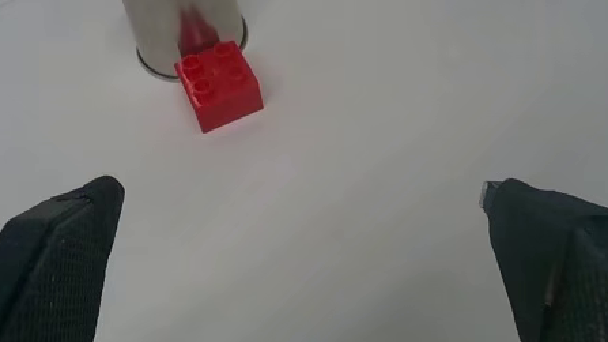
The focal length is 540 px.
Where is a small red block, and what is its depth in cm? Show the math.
Position in the image: (222, 87)
Endpoints: (206, 51), (235, 118)
Size in pixels = sqrt((235 - 206)^2 + (118 - 51)^2) = 73 px
True size ≈ 3.6 cm
Distance = focal length * true size / size in pixels = 540 * 3.6 / 73 = 26.6 cm
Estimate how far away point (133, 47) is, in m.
0.303
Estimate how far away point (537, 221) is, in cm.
8.1
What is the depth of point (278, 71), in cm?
28.4
